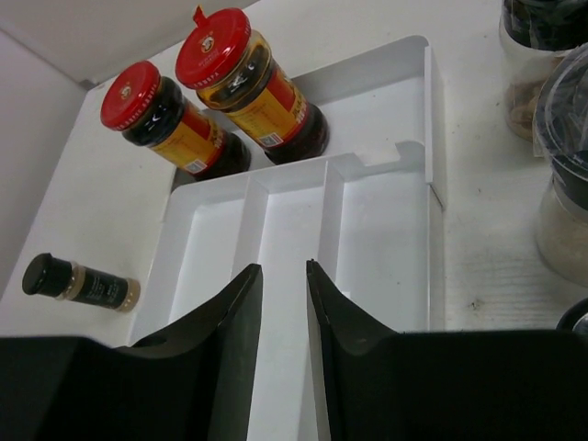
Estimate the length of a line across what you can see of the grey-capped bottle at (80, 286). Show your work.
True span ~ 3.5 cm
Opposite edges: (78, 301), (84, 266)
Apparent span = sqrt((84 - 78)**2 + (301 - 266)**2) = 36 px
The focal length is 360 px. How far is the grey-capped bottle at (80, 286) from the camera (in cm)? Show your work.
Depth = focal length * true span / apparent span = 360 * 3.5 / 36 = 35.0 cm
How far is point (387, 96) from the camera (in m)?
0.324
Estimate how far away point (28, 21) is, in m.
0.656
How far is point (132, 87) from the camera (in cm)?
29.2
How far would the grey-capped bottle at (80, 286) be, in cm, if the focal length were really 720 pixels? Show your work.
Depth = focal length * true span / apparent span = 720 * 3.5 / 36 = 70.0 cm
